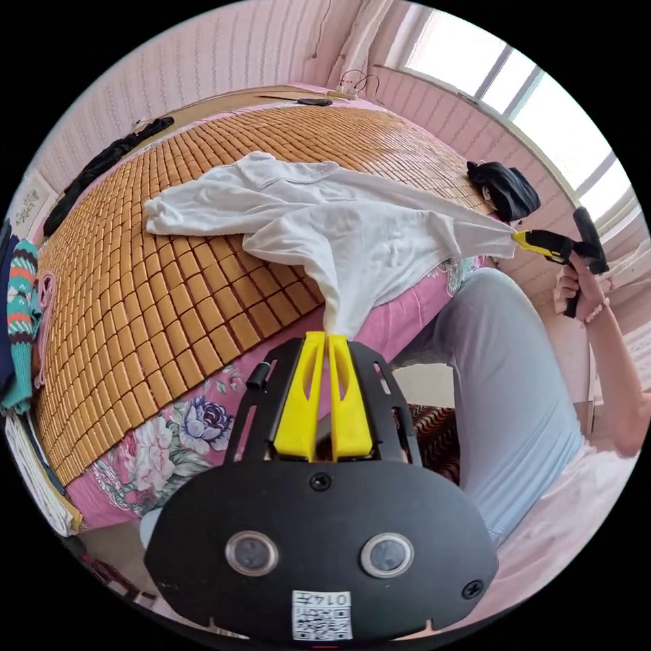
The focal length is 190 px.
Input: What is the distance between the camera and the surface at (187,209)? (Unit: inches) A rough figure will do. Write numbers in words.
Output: Eight inches
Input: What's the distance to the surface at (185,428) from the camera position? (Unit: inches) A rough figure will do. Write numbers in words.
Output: Six inches
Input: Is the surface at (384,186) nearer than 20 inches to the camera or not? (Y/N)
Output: Y
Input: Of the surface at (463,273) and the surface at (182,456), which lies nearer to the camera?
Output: The surface at (182,456)
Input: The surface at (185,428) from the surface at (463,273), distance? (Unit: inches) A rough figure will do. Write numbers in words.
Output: Twenty inches
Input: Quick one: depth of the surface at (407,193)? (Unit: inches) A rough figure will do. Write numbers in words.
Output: Eleven inches
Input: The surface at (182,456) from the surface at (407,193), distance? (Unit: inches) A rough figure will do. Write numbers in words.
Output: Twenty-one inches
